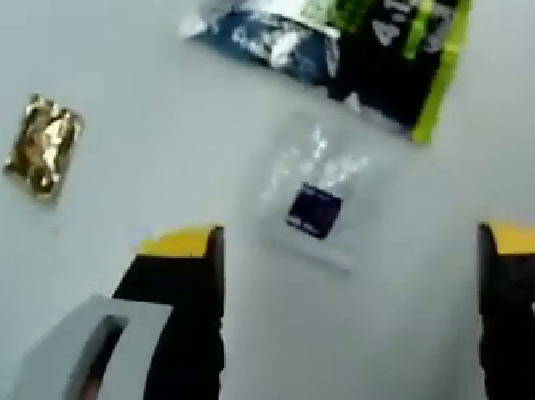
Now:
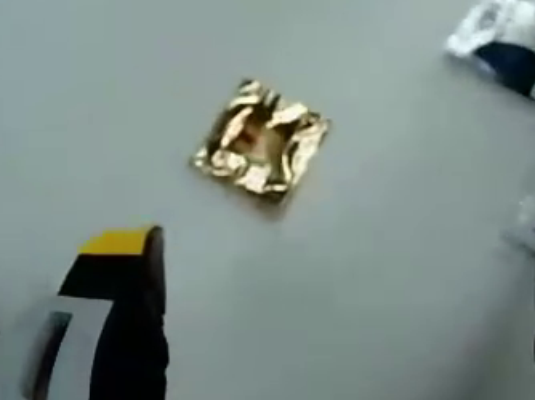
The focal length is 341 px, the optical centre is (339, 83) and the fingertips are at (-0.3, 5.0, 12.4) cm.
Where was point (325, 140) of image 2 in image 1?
[80, 136]
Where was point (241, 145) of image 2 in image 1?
[30, 150]
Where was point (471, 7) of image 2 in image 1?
out of view
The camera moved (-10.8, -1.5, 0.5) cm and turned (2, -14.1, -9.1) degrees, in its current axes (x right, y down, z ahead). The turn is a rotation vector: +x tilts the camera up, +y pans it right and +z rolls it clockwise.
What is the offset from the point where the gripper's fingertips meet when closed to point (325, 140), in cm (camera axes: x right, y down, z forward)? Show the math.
Match in image 1: (80, 136)
Lens distortion: too large to triangulate
Depth ≈ 18.4 cm
Right of the camera = (x - centre x) × depth / focal length = (325 - 339) × 18.4 / 341 = -0.8 cm
Down from the camera = (y - centre y) × depth / focal length = (140 - 83) × 18.4 / 341 = 3.1 cm
From the fingertips = (right, down, depth) - fingertips = (-0.8, 3.1, 18.4) - (-0.3, 5.0, 12.4) = (-0.5, -1.9, 6.0) cm
Would the fingertips close on that exact spot? no
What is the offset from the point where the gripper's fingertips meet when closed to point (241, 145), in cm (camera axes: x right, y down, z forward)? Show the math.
Match in image 1: (30, 150)
Lens distortion: too large to triangulate
Depth ≈ 18.5 cm
Right of the camera ≈ -5.6 cm
Down from the camera ≈ 3.5 cm
From the fingertips = (right, down, depth) - fingertips = (-5.6, 3.5, 18.5) - (-0.3, 5.0, 12.4) = (-5.3, -1.5, 6.1) cm
Would the fingertips close on that exact spot? no
